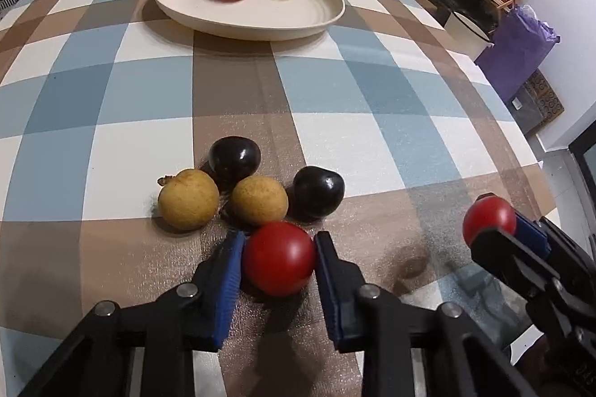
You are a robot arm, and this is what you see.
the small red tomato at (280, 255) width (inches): 1.2
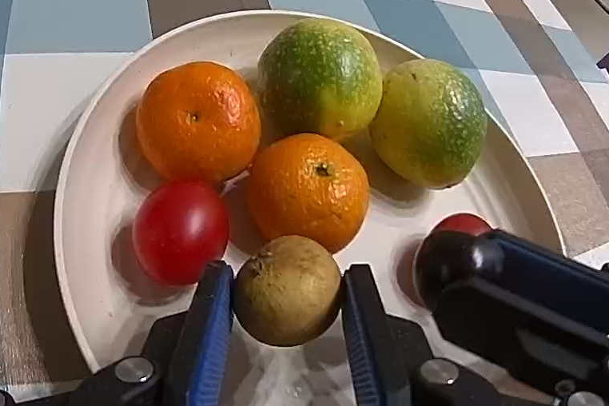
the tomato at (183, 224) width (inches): 1.1
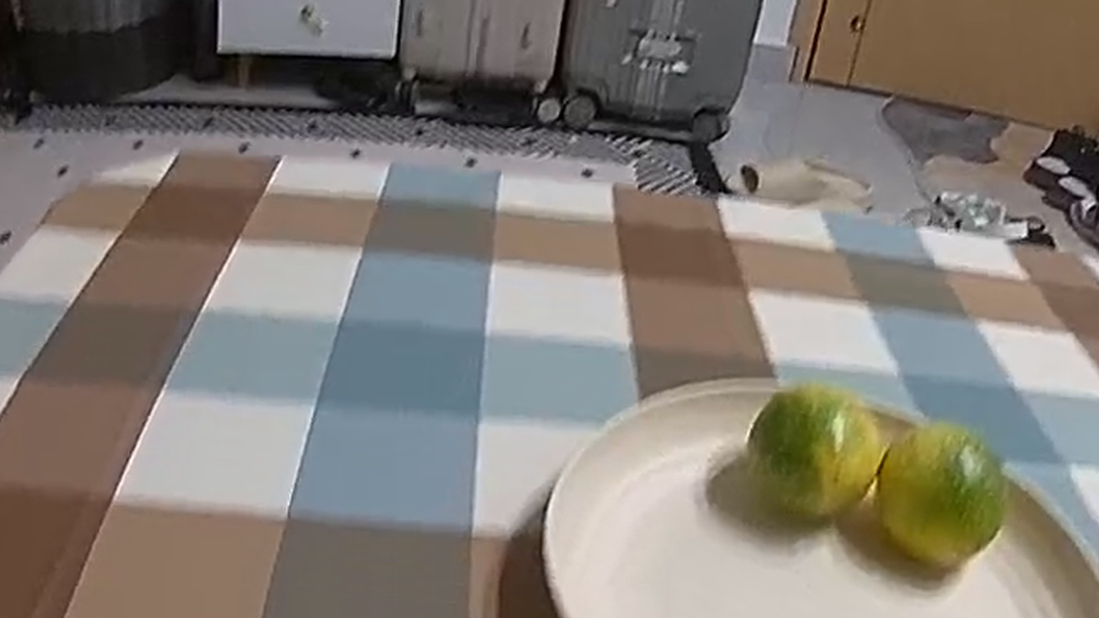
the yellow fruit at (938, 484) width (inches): 1.9
